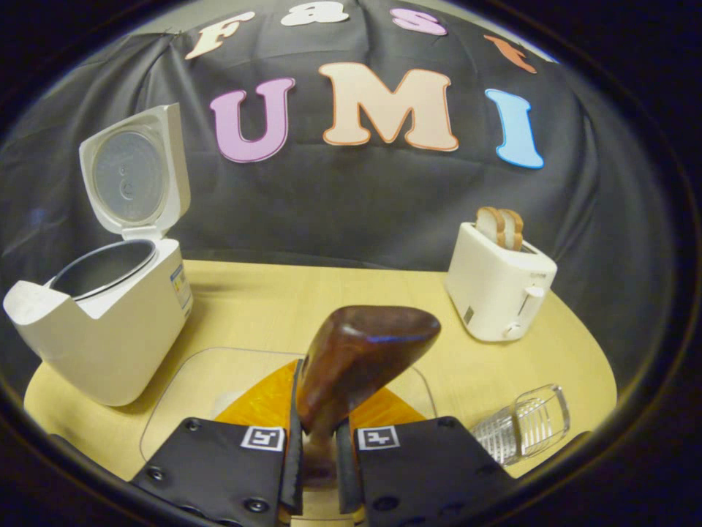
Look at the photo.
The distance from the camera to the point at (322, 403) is 6.7 centimetres.
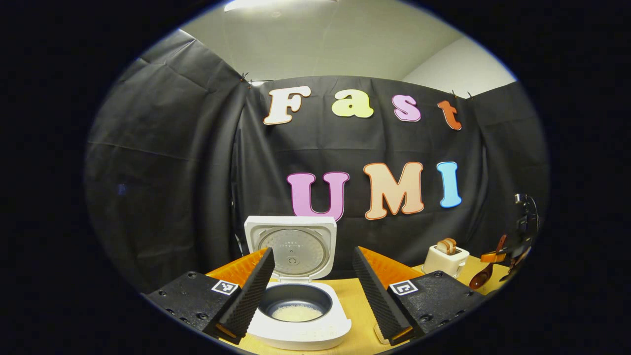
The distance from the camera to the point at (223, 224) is 64.3 centimetres.
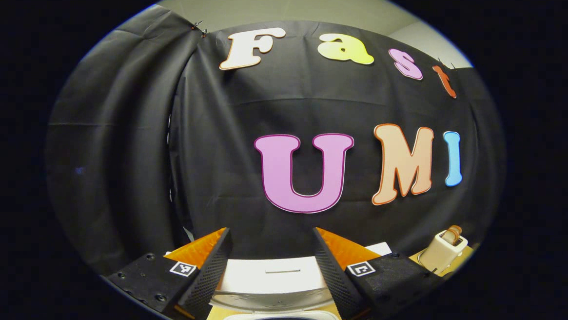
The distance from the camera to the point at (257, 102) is 50.8 centimetres.
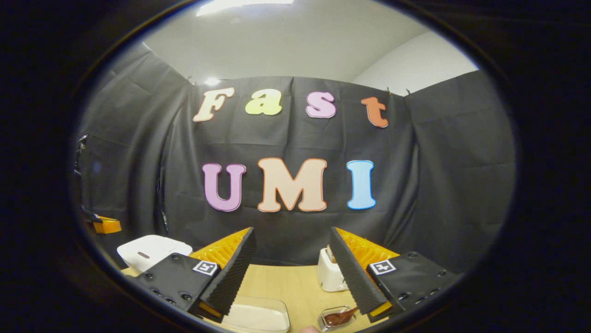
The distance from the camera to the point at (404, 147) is 82.9 centimetres.
